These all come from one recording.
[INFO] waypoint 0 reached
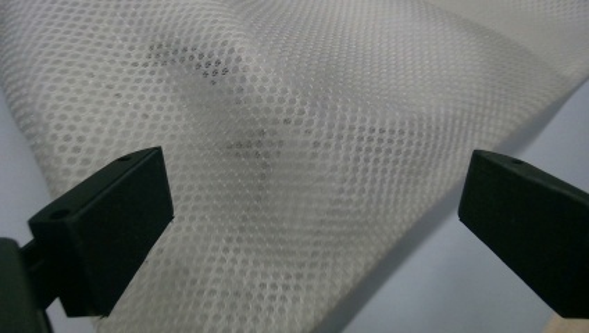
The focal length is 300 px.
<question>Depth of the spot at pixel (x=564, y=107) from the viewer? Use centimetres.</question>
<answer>17.6 cm</answer>
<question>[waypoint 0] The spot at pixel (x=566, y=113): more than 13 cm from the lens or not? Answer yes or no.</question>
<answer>yes</answer>
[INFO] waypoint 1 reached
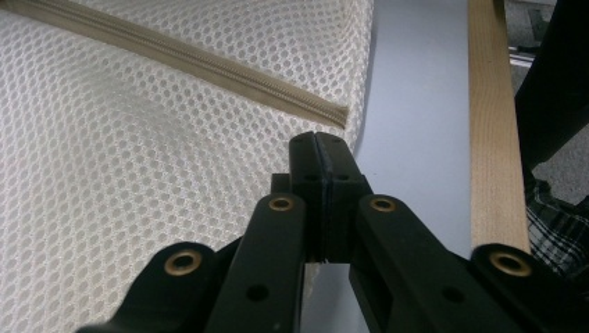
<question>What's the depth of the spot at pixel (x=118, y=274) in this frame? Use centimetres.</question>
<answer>10.8 cm</answer>
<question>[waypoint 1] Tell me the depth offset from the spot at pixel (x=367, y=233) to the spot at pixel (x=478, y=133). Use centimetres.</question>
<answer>7.4 cm</answer>
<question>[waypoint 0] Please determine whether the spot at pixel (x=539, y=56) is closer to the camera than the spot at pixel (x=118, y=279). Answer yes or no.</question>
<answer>no</answer>
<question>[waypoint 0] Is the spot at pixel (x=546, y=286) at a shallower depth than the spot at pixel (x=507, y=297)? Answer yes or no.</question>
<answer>yes</answer>
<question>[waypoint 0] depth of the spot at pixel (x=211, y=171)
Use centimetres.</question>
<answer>13.9 cm</answer>
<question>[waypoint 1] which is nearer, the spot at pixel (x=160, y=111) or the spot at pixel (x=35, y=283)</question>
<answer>the spot at pixel (x=35, y=283)</answer>
